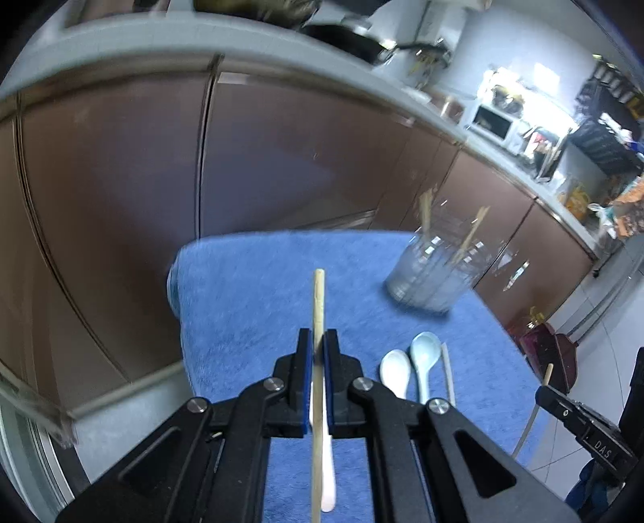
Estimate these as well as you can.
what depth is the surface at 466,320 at Roughly 16.8 in
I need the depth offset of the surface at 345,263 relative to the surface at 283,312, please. Roughly 4.6 in
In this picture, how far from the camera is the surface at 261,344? Roughly 11.1 in
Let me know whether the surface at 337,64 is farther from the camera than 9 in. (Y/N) Y
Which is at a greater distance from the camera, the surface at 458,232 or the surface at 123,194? The surface at 458,232
